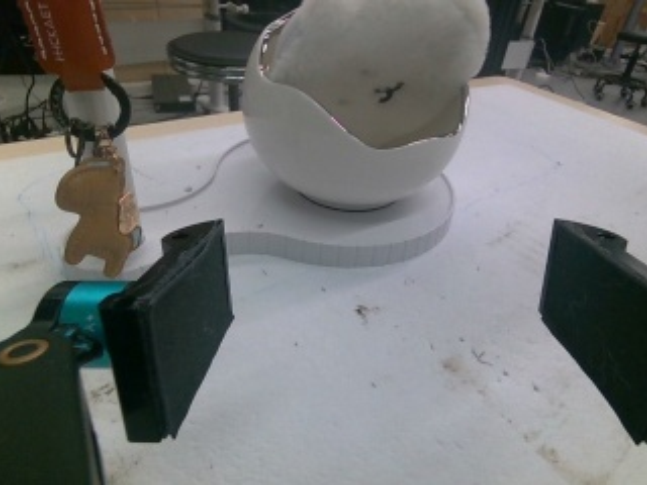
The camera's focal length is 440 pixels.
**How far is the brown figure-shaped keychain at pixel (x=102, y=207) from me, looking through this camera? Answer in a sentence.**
The camera is separated from the brown figure-shaped keychain at pixel (x=102, y=207) by 20.4 cm.

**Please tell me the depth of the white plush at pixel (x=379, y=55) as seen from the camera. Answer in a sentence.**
The white plush at pixel (x=379, y=55) appears at a camera distance of 23.5 cm.

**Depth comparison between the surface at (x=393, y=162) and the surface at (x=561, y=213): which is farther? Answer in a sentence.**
In terms of distance to the camera, between the surface at (x=393, y=162) and the surface at (x=561, y=213) the larger belongs to the surface at (x=561, y=213).

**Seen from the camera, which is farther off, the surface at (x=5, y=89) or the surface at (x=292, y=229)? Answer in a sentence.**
For the surface at (x=5, y=89) versus the surface at (x=292, y=229), the deeper object is the surface at (x=5, y=89).

